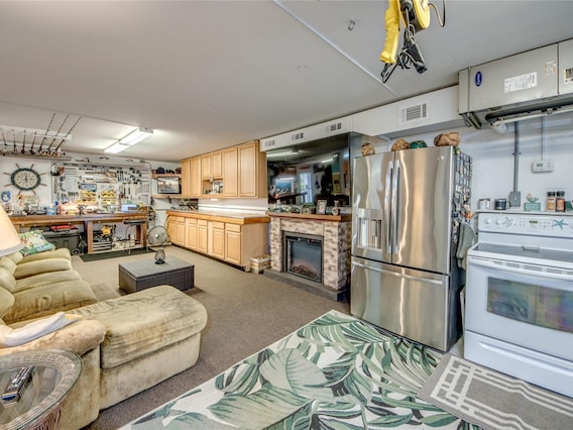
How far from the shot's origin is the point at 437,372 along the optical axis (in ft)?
6.89

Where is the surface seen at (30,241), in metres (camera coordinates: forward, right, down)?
(3.81, -3.95, 0.41)

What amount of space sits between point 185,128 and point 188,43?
2399 millimetres

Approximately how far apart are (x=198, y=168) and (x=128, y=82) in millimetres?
4187

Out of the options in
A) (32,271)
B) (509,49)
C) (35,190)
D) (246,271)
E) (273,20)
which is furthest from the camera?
(35,190)

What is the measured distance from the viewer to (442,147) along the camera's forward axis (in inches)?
91.5

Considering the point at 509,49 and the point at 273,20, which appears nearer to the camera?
the point at 273,20

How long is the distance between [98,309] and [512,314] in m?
3.20

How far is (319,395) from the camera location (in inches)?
71.2

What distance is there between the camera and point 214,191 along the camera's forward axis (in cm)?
640

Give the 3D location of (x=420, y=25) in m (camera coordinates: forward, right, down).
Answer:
(1.09, 0.54, -0.77)

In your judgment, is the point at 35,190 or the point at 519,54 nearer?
the point at 519,54

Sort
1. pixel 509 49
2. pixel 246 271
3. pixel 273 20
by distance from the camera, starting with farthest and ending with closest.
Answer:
pixel 246 271 → pixel 509 49 → pixel 273 20

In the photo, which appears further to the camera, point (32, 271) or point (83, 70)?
point (32, 271)

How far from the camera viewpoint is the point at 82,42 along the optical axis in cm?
183

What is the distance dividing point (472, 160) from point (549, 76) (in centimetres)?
97

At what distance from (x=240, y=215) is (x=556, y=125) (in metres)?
4.56

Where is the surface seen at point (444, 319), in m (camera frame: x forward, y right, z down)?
(2.36, 1.37, 0.91)

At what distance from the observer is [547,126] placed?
8.17 ft

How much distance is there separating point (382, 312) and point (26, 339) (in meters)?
2.75

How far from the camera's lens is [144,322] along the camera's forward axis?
1.76 meters

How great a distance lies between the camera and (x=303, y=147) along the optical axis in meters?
4.04

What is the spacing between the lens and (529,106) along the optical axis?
7.37 feet
